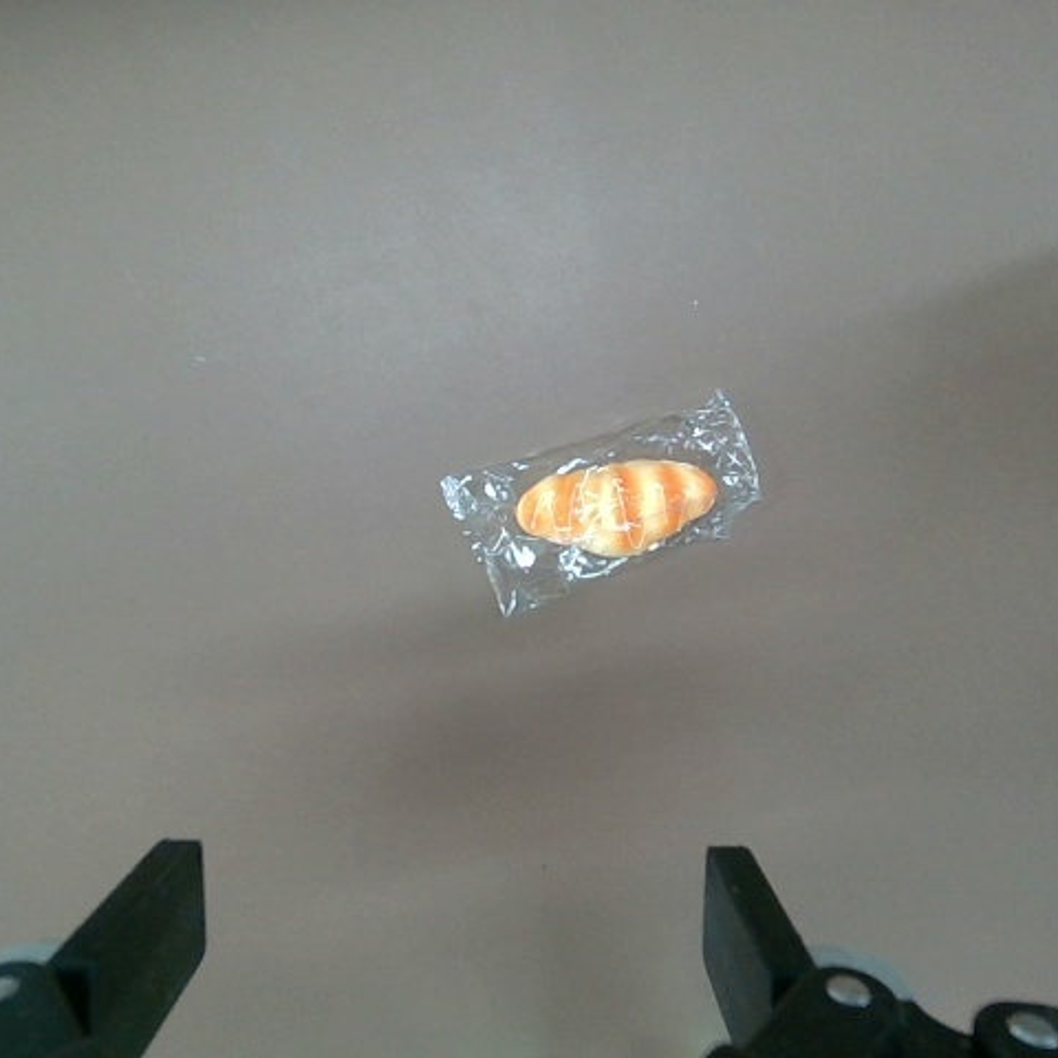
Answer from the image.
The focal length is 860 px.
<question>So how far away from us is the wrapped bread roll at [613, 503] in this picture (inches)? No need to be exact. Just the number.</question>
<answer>23</answer>
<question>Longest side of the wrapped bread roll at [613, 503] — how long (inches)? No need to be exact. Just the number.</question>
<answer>5</answer>
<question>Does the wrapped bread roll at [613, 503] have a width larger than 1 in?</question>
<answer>yes</answer>
